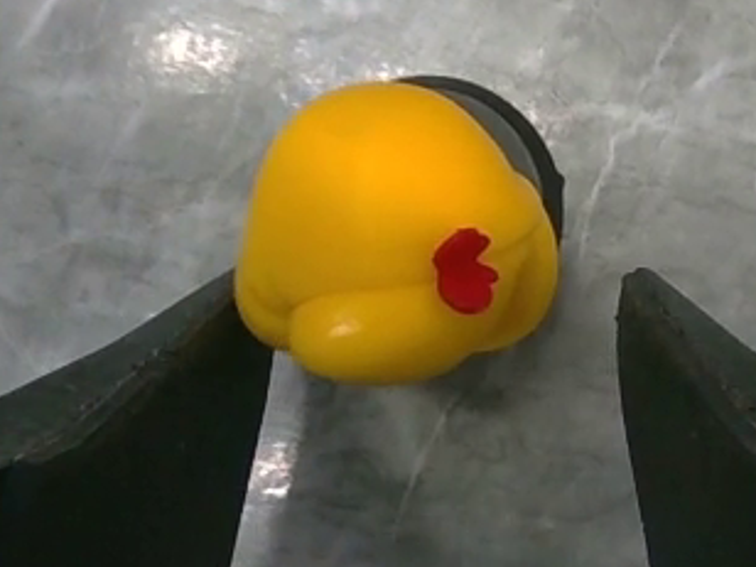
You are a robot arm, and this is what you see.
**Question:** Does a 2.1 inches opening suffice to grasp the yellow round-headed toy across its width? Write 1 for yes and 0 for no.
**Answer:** 1

